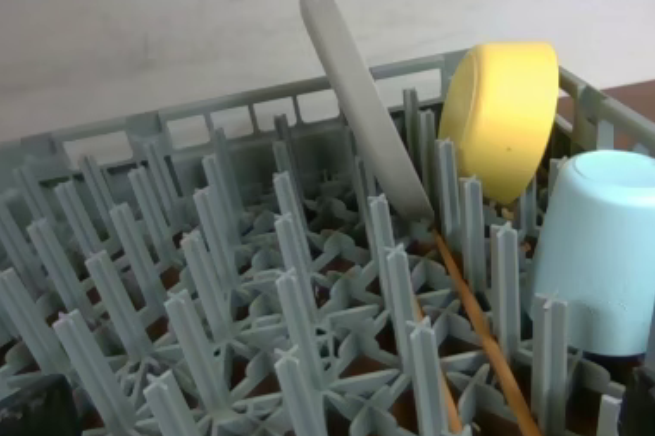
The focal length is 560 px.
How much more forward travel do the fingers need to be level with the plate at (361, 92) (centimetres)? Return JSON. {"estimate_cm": 24.3}
